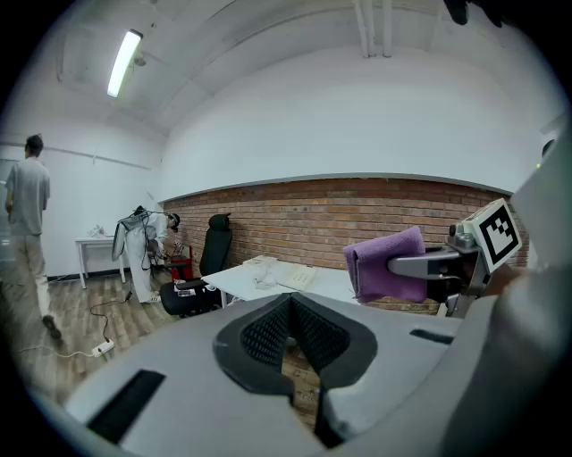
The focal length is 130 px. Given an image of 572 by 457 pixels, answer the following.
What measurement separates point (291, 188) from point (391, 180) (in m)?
0.78

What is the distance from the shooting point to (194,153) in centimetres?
154.4

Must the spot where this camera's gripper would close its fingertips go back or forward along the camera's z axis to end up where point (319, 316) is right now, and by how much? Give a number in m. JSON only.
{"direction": "back", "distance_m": 0.040}

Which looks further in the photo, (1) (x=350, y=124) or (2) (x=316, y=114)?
(2) (x=316, y=114)

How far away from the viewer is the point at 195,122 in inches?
64.20

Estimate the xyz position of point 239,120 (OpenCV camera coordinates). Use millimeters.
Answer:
(-517, -1169, 1202)

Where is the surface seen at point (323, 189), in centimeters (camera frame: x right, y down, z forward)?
(27.9, -29.8, 101.4)

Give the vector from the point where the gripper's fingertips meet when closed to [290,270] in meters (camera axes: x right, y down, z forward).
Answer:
(0.013, 0.204, 0.669)

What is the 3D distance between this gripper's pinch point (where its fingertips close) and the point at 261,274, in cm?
71.7

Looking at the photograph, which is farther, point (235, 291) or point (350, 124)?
point (350, 124)

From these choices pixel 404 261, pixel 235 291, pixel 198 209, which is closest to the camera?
pixel 404 261

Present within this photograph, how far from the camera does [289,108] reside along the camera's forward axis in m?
0.97

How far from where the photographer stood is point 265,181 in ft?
3.61

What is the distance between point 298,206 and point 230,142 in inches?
40.87

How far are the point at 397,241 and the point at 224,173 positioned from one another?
1.47 metres

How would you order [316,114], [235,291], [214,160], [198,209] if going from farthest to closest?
[198,209]
[214,160]
[316,114]
[235,291]

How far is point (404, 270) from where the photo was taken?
0.15 meters

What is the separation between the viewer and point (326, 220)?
1.00m

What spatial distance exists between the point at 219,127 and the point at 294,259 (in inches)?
70.13

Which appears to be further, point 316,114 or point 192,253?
point 192,253

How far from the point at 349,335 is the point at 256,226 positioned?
125.7 cm

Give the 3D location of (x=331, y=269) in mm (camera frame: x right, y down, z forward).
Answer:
(332, 315, 971)

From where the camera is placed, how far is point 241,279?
721 millimetres

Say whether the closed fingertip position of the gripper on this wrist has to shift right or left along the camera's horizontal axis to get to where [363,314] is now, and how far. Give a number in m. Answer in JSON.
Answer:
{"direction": "right", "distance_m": 0.035}

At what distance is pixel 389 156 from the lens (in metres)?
0.69

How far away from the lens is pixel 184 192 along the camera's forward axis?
63.41 inches

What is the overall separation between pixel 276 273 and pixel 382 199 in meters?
0.91
